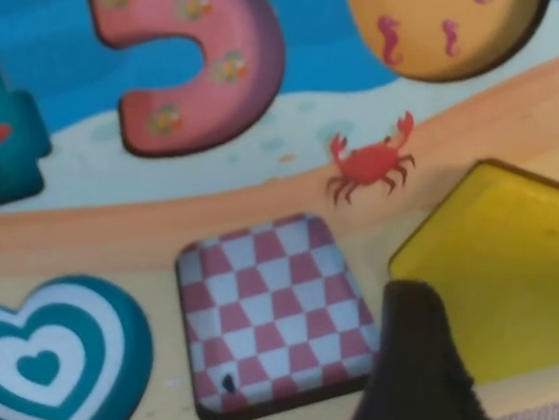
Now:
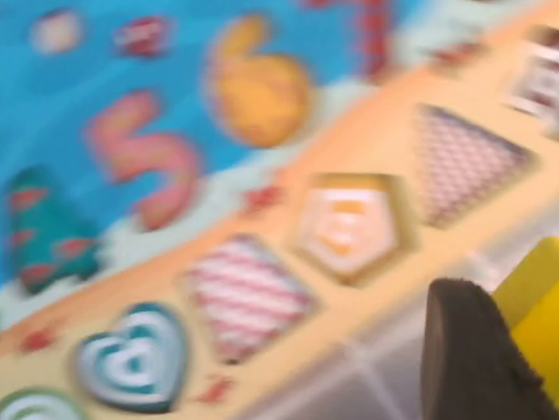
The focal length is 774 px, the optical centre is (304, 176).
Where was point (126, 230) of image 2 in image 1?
[93, 137]
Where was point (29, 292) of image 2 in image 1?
out of view
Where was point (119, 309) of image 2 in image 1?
[40, 272]
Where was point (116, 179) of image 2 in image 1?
[104, 36]
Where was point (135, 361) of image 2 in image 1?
[39, 363]
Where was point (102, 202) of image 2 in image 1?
[63, 70]
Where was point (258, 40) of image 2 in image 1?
out of view
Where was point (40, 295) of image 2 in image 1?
out of view
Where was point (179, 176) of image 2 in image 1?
[225, 72]
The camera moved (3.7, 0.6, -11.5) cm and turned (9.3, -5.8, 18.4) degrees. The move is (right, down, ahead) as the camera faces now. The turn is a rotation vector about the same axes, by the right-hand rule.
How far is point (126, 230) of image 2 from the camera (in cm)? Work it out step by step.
Match in image 1: (93, 137)
Lens distortion: small
With the camera's turn undone = (93, 137) rotated by (-9.3, 5.8, -18.4) degrees = (191, 316)
Parallax in y = 316 − 230 = 86 px
Pixels from centre = 316 − 176 = 140 px
Depth = (focal length × move down − pixels from centre × move ahead) ÷ parallax = (774 × 0.6 − 140 × (-11.5)) ÷ 86 = (464.4 − (-1610)) ÷ 86 = 2074.4 ÷ 86 = 24.1 cm
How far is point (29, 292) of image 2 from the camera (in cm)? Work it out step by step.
Match in image 1: out of view, so can't triangulate
Depth by eye ≈ 24.4 cm
